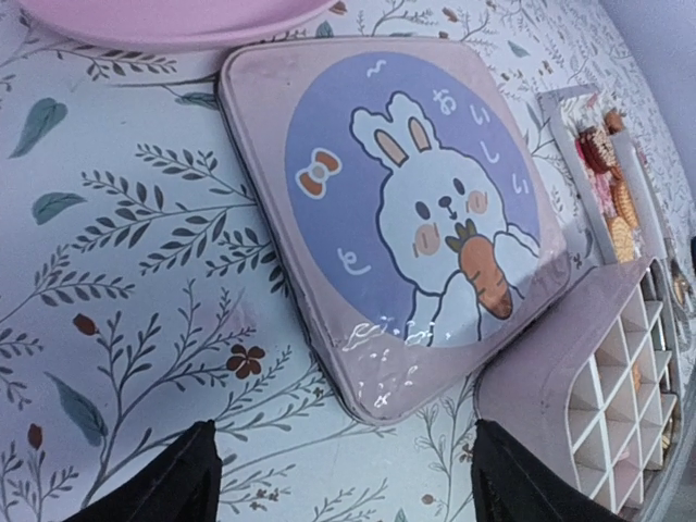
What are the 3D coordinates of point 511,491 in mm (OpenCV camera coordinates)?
(37, 53, 66)

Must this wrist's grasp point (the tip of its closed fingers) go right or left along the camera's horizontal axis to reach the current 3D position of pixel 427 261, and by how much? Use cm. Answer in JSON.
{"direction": "right", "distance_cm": 3.8}

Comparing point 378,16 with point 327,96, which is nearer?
point 327,96

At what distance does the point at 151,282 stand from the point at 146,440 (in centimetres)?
6.1

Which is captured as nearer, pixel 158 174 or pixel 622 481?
pixel 158 174

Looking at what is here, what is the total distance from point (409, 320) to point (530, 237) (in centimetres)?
10.4

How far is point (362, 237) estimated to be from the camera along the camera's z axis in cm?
15.7

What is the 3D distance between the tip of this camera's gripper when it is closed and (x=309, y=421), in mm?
52

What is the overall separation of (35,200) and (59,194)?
0.036ft

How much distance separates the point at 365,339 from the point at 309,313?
0.084 ft

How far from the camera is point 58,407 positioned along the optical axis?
3.97 inches

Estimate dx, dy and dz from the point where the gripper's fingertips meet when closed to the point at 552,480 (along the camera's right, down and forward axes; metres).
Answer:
(0.043, -0.005, -0.034)

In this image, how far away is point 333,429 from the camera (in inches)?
5.71

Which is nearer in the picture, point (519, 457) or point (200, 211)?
point (519, 457)

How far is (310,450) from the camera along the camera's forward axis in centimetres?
13.9

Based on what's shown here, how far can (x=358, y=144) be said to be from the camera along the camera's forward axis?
0.168 m

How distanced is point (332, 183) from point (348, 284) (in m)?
0.044

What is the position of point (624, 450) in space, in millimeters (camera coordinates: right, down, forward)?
(195, 136, 182)

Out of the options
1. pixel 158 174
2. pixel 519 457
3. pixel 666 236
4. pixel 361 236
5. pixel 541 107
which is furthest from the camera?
pixel 666 236

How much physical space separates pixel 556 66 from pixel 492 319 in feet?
0.956

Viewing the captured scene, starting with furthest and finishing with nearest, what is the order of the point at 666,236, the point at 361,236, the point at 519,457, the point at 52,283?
1. the point at 666,236
2. the point at 361,236
3. the point at 52,283
4. the point at 519,457

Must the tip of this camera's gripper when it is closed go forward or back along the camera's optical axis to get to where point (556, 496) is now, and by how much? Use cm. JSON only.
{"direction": "back", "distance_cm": 4.0}

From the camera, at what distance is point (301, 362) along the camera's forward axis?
145 millimetres

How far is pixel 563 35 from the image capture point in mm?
340

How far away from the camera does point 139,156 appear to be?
0.430 ft

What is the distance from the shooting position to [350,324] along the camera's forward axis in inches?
5.72

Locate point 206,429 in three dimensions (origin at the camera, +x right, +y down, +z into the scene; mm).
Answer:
(-37, 46, 87)
